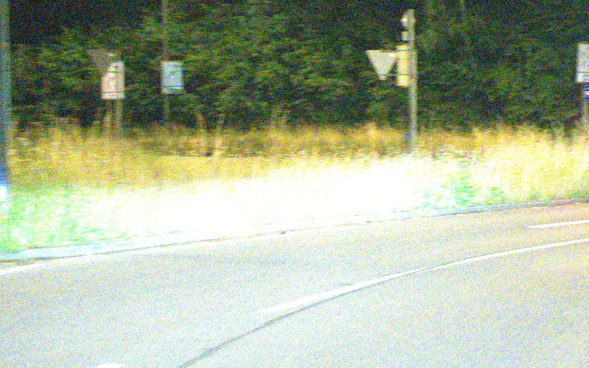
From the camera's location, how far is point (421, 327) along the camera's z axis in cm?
1188

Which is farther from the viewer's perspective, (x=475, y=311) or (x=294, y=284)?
(x=294, y=284)

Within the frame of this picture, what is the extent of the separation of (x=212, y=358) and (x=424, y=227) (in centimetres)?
1145

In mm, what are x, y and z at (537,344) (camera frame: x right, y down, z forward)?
(1678, 1103, 11044)

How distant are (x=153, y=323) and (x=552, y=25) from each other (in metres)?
58.0

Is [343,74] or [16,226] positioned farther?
[343,74]

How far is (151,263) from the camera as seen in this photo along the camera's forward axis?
15922 mm

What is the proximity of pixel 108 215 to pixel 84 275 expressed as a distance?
7.43 feet

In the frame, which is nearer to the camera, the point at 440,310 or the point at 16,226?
the point at 440,310

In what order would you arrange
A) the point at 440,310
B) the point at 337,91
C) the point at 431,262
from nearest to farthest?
the point at 440,310 → the point at 431,262 → the point at 337,91

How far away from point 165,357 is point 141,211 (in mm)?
7496

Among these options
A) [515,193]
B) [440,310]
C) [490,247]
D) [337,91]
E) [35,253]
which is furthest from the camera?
[337,91]

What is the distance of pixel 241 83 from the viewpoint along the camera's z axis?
250 ft

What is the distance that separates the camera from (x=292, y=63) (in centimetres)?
7435

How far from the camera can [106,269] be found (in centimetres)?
1531

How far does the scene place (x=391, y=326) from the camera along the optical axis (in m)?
11.9

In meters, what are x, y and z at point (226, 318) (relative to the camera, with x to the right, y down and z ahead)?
(-0.52, 1.02, 12.28)

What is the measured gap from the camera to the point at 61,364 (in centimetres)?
978

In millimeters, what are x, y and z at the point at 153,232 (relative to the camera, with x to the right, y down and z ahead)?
(-1554, 533, 17671)

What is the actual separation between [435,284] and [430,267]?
148 centimetres

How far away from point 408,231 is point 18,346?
1093 centimetres

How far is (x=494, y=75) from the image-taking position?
68818mm

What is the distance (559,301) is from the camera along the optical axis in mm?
13755
